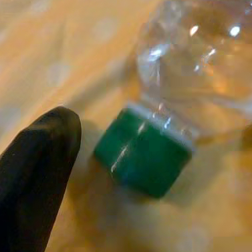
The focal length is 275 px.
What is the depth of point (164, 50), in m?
0.109
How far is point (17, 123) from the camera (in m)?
0.110
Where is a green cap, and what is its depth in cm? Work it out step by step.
Pixel: (143, 152)
Endpoints: (107, 130), (176, 179)
Apparent size = sqrt((176 - 107)**2 + (179 - 130)**2) = 85 px
Actual size ~ 2.9 cm
Depth = focal length * actual size / apparent size = 275 * 2.9 / 85 = 9.4 cm
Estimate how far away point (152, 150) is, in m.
0.089
